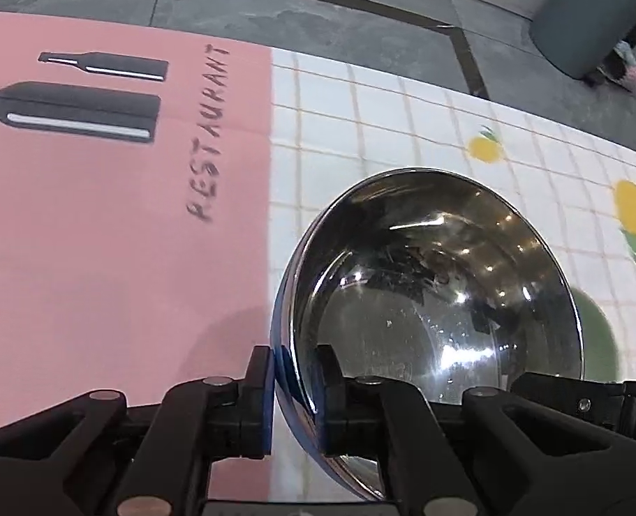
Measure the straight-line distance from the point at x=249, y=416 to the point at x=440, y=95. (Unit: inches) 16.5
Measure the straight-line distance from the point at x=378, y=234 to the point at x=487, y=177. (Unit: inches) 10.2
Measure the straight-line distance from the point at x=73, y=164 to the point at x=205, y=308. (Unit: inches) 5.1
